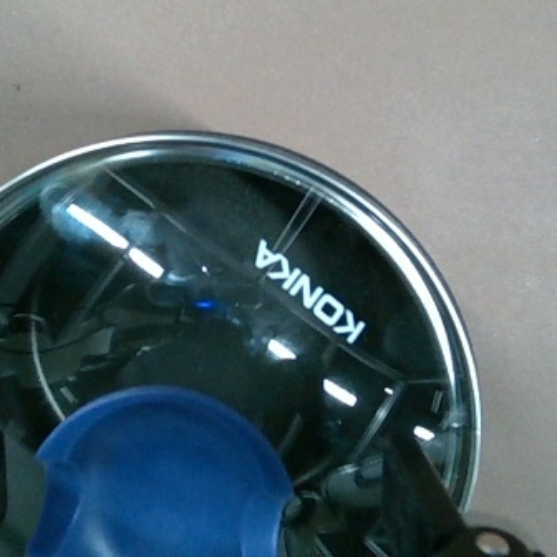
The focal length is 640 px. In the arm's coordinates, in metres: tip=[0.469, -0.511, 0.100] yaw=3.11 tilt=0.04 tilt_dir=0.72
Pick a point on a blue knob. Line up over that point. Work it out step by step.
Blue knob: pixel (150, 461)
Where the gripper would land: (195, 472)
Offset right in the picture ≈ -0.008 m
Offset up in the picture ≈ 0.013 m
Picture right, in the arm's axes = (cos(yaw), sin(yaw)) = (cos(3.11), sin(3.11)) = (-1.000, 0.032)
Picture up, in the arm's axes = (-sin(yaw), cos(yaw)) = (-0.032, -1.000)
Move = offset right × picture right + offset up × picture up = -0.008 × (-1.000, 0.032) + 0.013 × (-0.032, -1.000) = (0.008, -0.013) m
Target = tip + move = (0.469, -0.511) + (0.008, -0.013) = (0.477, -0.524) m
Length of the move = √(0.008² + (-0.013)²) = 0.015 m
Lined up to begin with (within 0.02 m)? 0.015 < 0.02, so yes
